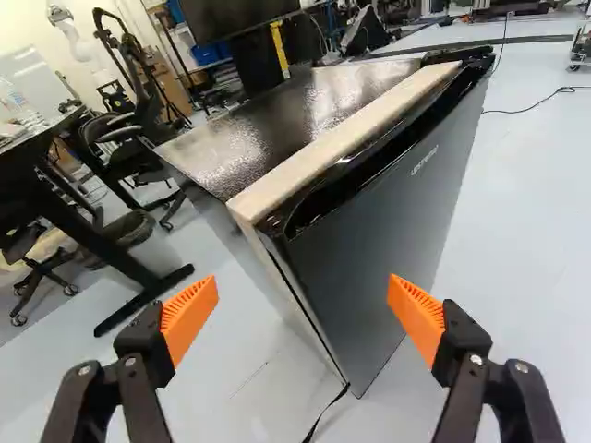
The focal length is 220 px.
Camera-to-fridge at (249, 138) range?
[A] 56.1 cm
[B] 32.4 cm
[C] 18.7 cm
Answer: [B] 32.4 cm
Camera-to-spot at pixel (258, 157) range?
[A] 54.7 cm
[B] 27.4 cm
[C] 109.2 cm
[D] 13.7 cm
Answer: [B] 27.4 cm
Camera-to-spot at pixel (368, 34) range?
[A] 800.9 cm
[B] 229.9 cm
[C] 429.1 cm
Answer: [C] 429.1 cm
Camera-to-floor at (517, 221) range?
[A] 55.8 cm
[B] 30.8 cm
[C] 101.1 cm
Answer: [C] 101.1 cm
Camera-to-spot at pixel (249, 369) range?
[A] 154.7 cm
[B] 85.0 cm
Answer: [B] 85.0 cm
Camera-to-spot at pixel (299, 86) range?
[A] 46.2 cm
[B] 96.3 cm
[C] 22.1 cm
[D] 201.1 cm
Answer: [A] 46.2 cm
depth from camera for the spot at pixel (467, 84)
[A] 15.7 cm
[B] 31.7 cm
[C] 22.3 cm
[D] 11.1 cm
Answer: [B] 31.7 cm
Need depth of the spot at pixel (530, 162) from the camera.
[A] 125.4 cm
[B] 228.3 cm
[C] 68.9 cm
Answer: [A] 125.4 cm
